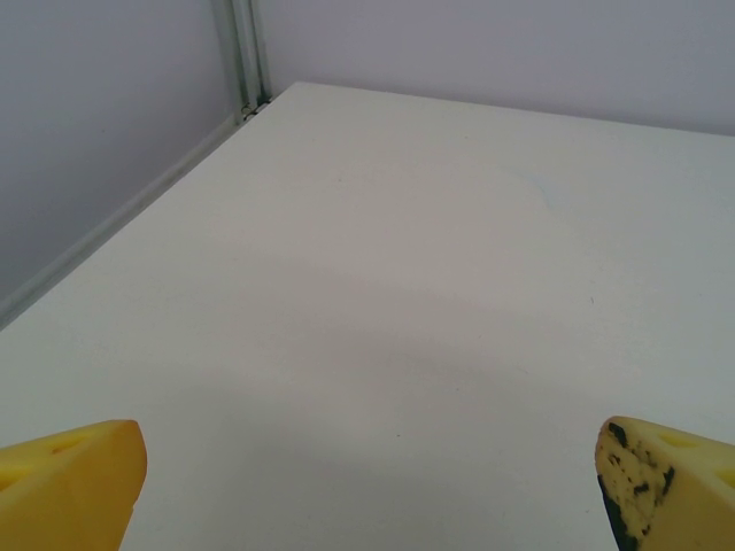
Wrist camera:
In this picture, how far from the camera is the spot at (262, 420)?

about 19.0 cm

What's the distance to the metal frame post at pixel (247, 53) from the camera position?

about 43.9 cm

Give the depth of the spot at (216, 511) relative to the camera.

about 16.3 cm

